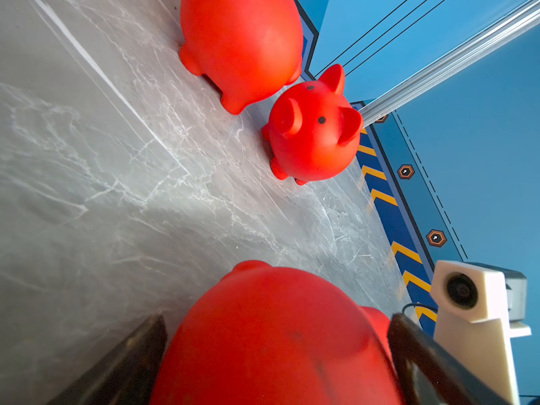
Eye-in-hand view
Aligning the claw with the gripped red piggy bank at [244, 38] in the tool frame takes 0.028m left and 0.114m up.
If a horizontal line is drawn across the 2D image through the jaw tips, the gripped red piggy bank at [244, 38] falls above it.
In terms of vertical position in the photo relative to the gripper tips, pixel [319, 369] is further down.
